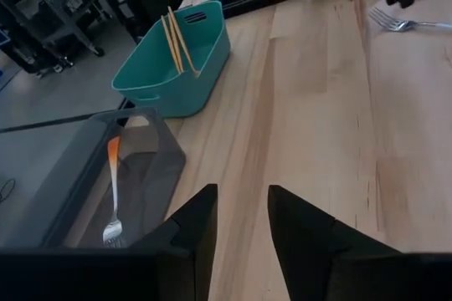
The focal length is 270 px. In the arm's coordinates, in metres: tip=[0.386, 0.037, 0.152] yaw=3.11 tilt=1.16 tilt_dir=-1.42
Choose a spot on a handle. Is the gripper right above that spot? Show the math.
Handle: at (435, 25)
Going straight down, the gripper lands: below the image
Offset right in the image ≈ 0.215 m
Offset up in the image ≈ 0.277 m
Image right, in the arm's axes = (cos(yaw), sin(yaw)) = (cos(3.11), sin(3.11)) = (-1.000, 0.032)
Image up, in the arm's axes = (-sin(yaw), cos(yaw)) = (-0.032, -1.000)
Move = offset right × image right + offset up × image up = 0.215 × (-1.000, 0.032) + 0.277 × (-0.032, -1.000) = (-0.224, -0.270) m
Target = tip + move = (0.386, 0.037) + (-0.224, -0.270) = (0.162, -0.233) m
Length of the move = √((-0.224)² + (-0.270)²) = 0.351 m
Lined up (within 0.02 m)? 0.351 ≥ 0.02, so no
